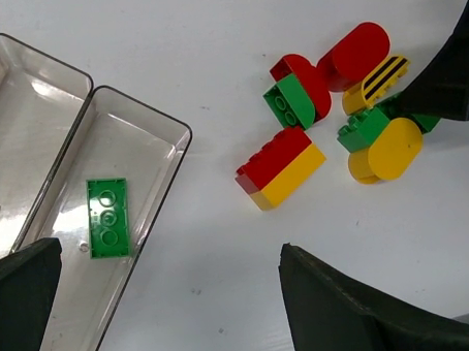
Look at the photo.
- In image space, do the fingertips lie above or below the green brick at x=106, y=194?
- Below
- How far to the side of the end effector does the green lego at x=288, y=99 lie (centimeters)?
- Right 9.2 cm
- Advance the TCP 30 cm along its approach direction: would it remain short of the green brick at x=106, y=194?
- No
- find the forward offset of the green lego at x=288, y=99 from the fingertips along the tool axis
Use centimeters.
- 20.4 cm
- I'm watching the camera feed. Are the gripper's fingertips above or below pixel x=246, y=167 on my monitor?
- Below
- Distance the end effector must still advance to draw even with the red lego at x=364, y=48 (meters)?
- 0.254 m
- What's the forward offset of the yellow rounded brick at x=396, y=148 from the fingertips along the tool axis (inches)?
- 7.3 in
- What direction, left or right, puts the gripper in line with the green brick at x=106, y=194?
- Left
